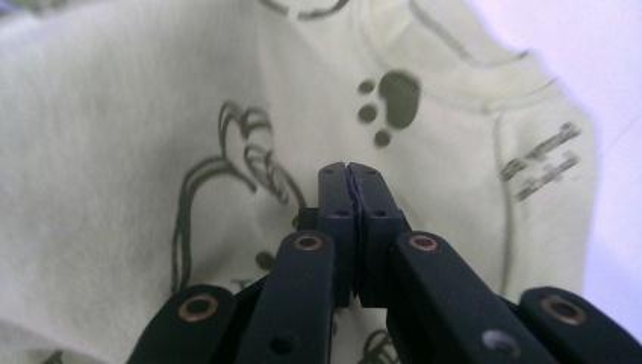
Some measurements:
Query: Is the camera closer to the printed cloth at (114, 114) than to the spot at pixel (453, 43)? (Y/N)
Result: Y
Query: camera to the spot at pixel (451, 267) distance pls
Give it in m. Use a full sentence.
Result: The spot at pixel (451, 267) is at a depth of 0.064 m.
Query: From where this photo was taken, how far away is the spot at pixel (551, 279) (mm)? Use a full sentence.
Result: From the lens, the spot at pixel (551, 279) is about 127 mm away.
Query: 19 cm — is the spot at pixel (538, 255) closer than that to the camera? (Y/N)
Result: Y
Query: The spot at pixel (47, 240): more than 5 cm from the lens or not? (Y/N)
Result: Y
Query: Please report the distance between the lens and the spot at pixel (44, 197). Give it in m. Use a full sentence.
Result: The camera is separated from the spot at pixel (44, 197) by 0.102 m.
